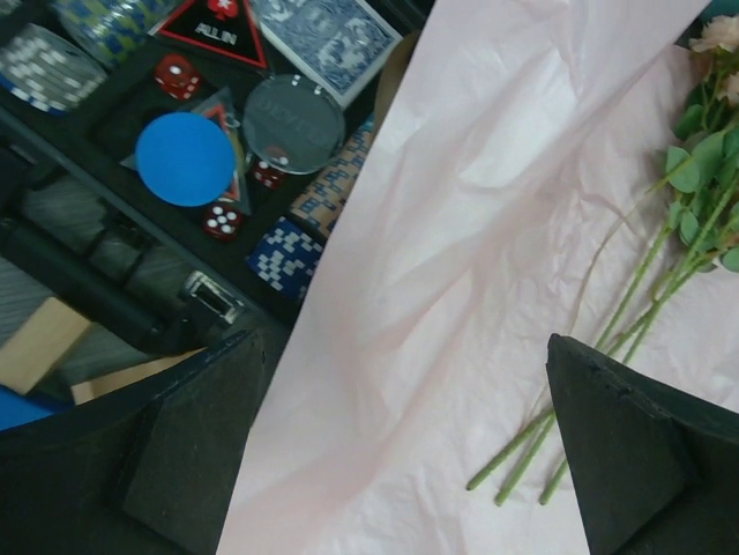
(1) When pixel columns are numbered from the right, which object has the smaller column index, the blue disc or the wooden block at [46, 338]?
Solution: The blue disc.
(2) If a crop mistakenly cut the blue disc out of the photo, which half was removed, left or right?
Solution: Left.
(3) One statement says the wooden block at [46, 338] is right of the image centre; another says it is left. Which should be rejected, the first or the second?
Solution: The first.
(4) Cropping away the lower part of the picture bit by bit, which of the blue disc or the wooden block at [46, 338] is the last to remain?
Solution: The blue disc.
